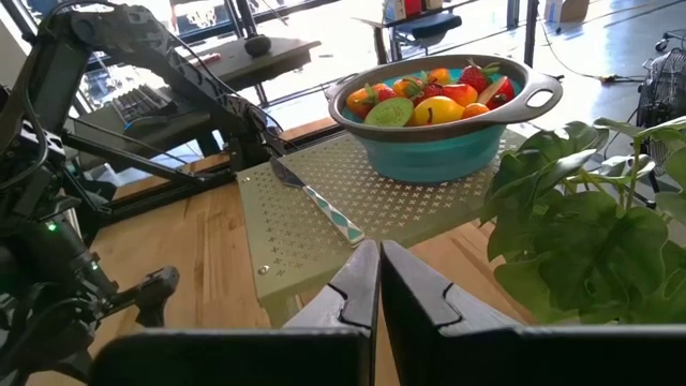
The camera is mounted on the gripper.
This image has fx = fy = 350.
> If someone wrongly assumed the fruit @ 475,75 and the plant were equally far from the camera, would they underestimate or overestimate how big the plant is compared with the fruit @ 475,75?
Overestimate.
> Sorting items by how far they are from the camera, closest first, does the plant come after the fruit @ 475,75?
No.
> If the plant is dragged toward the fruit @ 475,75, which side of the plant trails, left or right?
Right.
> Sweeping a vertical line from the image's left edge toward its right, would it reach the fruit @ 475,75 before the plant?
Yes.
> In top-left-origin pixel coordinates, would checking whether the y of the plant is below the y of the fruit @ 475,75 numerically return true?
No.
